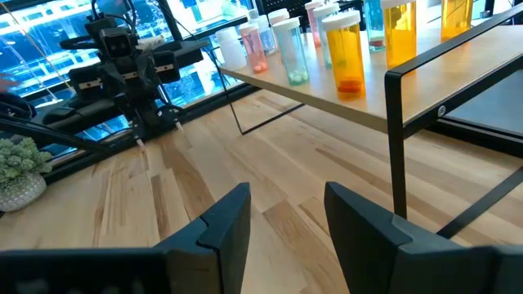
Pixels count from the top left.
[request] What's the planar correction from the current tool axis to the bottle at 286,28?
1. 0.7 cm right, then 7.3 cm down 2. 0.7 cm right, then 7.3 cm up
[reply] 2
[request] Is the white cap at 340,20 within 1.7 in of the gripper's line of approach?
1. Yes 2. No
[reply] 2
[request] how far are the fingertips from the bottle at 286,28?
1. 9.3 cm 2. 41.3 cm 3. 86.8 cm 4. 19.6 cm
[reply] 4
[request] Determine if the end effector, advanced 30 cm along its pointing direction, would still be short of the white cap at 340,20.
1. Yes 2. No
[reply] 2
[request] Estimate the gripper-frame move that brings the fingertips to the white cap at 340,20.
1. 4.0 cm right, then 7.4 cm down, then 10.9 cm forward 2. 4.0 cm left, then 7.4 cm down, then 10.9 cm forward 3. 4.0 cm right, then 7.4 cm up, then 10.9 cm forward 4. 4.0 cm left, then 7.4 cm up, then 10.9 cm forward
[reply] 3
